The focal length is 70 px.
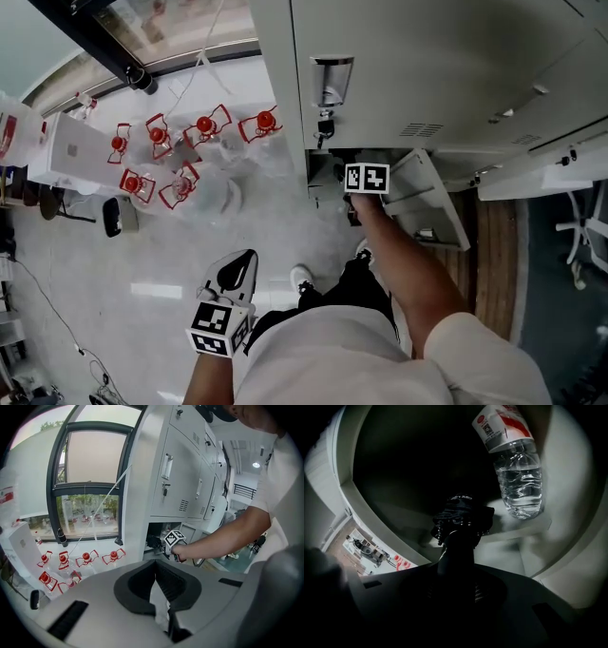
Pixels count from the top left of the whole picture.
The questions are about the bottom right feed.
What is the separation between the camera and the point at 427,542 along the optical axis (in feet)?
0.551

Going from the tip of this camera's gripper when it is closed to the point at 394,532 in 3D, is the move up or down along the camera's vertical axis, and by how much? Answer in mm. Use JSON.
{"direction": "up", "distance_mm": 42}

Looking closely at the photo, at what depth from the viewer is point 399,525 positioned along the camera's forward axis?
12.4 centimetres

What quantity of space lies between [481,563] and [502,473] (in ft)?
1.017

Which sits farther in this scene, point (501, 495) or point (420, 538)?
point (420, 538)

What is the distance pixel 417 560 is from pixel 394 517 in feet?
0.348

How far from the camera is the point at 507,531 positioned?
105 millimetres

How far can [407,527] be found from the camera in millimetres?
139

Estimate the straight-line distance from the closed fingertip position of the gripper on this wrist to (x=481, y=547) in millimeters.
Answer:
261

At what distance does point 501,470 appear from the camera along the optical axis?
0.073 m

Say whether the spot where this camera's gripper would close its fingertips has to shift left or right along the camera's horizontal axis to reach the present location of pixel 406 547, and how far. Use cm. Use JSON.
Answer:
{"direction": "left", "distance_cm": 9.4}

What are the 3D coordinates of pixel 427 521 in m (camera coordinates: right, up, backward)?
(-0.074, 0.013, -0.184)

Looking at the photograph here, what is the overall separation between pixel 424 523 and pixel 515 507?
19.5 cm

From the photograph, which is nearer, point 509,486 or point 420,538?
point 509,486

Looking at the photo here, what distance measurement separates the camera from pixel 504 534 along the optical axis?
0.345 feet

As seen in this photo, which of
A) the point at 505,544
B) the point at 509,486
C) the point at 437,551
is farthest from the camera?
the point at 505,544

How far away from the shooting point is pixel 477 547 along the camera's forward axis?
337 mm

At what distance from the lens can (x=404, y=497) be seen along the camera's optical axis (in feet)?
0.433

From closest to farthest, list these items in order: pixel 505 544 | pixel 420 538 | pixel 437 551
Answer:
pixel 420 538 → pixel 437 551 → pixel 505 544

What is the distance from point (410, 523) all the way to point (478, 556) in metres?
0.296

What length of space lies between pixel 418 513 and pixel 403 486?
74 millimetres

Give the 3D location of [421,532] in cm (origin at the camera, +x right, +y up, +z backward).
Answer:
(-8.3, -1.5, -16.6)

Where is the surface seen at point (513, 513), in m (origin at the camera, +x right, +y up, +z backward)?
(0.101, 0.024, -0.105)

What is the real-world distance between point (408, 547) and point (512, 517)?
213 mm

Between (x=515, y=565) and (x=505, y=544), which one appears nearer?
(x=515, y=565)

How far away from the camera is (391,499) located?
4.32 inches

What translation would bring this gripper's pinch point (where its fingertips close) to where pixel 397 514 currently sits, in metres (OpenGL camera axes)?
(-0.111, 0.077, -0.014)
